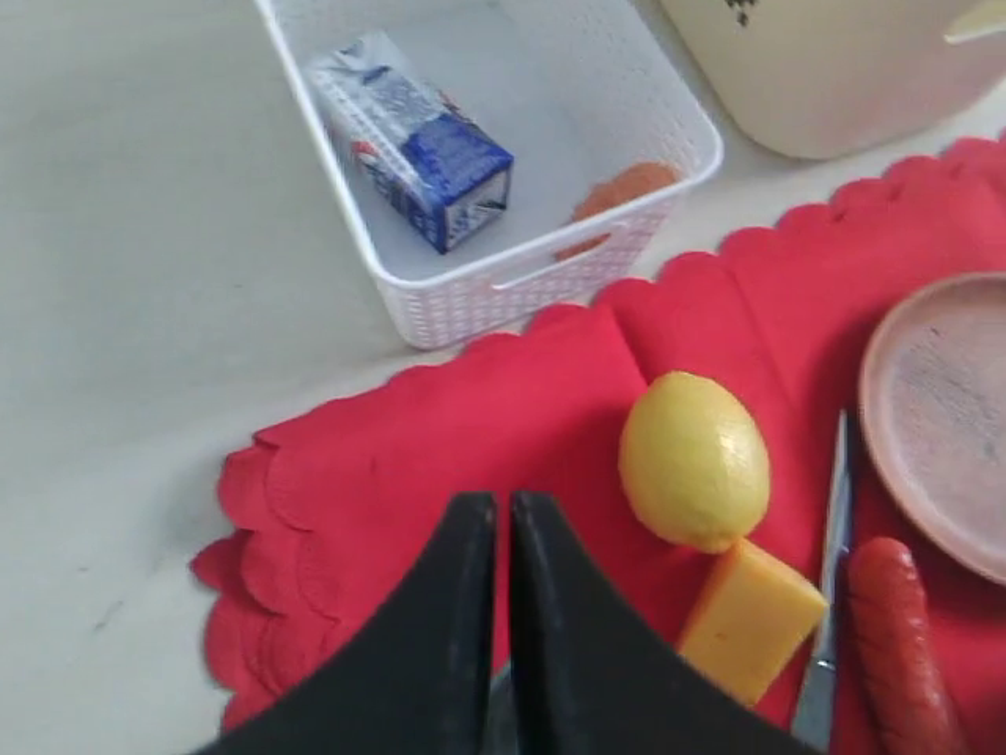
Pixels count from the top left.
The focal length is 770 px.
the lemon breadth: 6.4 cm
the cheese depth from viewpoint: 28.5 cm
